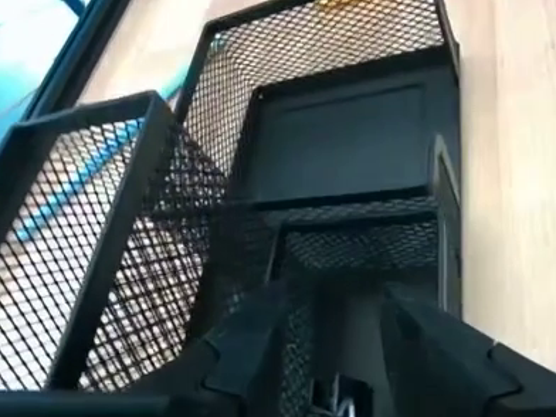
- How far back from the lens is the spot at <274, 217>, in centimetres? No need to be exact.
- Close to 15 cm.
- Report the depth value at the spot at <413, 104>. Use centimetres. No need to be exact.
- It's about 20 cm away.
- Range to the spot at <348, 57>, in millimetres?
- Roughly 238 mm.
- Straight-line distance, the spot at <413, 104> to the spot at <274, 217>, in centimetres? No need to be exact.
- Close to 9 cm.
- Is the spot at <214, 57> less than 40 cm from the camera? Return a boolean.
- True
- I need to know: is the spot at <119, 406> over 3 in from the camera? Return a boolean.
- False
